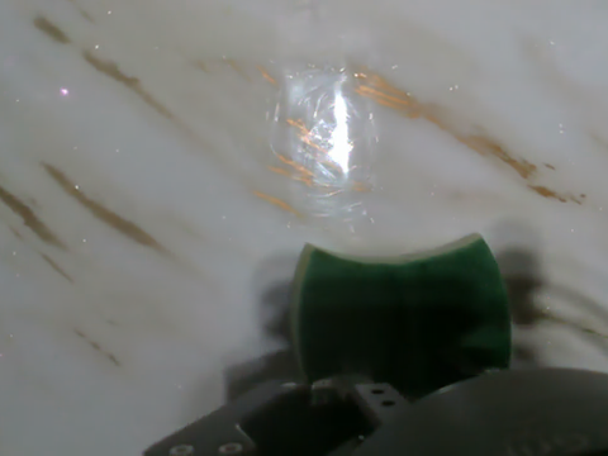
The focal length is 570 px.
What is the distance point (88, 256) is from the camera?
0.952 feet

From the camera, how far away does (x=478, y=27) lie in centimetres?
28.7

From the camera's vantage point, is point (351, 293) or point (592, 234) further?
point (592, 234)

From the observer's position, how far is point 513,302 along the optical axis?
0.293m

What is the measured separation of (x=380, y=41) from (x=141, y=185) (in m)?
0.140

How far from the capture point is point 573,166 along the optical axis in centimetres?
29.0

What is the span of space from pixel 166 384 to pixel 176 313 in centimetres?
3.7

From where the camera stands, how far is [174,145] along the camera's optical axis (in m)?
0.288

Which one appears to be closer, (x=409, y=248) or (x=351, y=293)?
(x=351, y=293)

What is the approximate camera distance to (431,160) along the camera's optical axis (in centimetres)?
28.9

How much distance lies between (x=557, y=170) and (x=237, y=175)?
0.162 m

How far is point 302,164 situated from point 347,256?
5.2 centimetres

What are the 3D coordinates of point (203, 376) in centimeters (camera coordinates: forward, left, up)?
(29.3, 5.1, -7.6)

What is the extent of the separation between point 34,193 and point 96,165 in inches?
1.34

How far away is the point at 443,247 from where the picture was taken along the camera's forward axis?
29.0 cm

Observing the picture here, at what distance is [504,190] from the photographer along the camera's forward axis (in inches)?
11.43

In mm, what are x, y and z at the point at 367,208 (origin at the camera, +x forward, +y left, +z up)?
(290, -32, 10)

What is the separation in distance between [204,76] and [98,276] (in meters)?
0.114

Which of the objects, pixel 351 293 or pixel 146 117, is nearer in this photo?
pixel 351 293

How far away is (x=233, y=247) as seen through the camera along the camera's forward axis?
11.43 inches

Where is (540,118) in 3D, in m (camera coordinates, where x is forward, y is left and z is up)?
(0.289, -0.119, 0.055)
